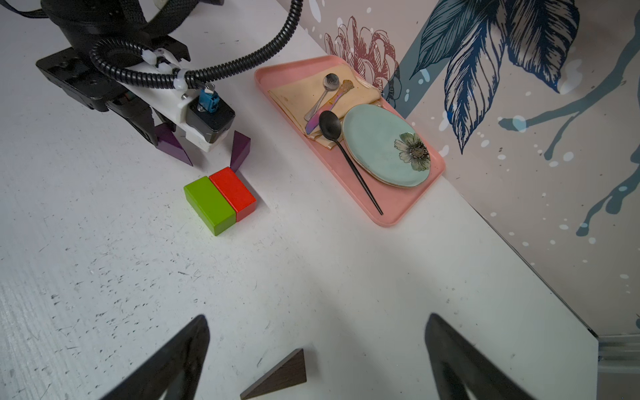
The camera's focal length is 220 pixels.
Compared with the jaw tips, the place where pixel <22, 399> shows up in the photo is lower.
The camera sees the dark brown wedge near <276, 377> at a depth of 209 millimeters.
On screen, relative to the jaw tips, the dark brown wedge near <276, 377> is lower.
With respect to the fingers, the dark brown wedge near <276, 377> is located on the left.
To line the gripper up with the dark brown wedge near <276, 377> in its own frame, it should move 40 millimeters to the left and 145 millimeters down.
